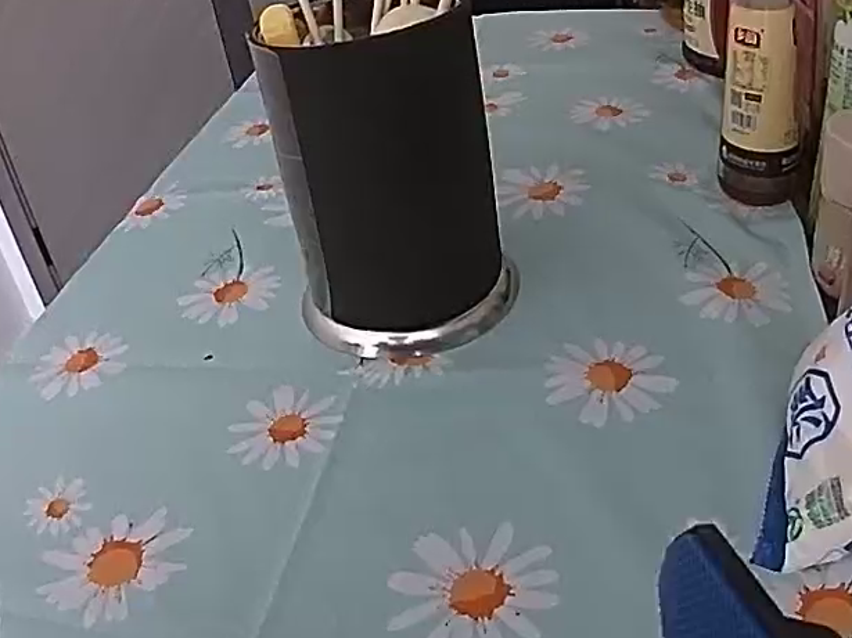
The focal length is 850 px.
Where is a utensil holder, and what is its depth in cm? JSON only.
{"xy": [391, 180], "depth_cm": 38.6}
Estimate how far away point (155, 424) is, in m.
0.43
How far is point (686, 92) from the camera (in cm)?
62.0
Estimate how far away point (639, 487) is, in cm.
32.7
